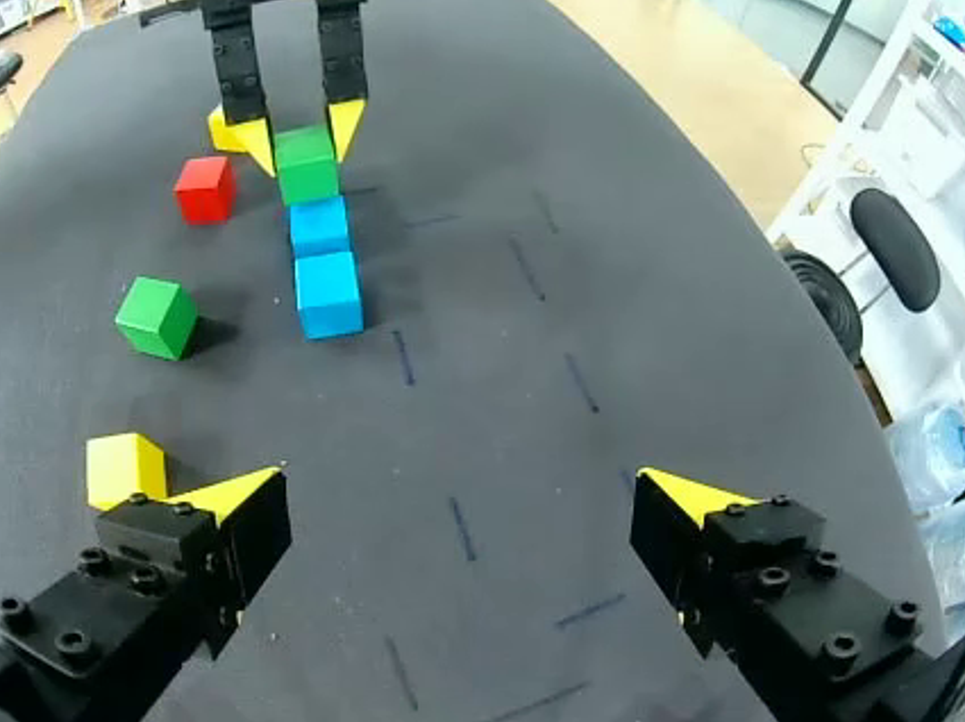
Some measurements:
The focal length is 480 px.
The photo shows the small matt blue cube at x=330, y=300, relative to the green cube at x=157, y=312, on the right.
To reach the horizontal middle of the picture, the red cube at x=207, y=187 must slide right.
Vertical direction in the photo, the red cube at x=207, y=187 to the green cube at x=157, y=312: down.
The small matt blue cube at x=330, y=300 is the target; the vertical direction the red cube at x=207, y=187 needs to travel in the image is down.
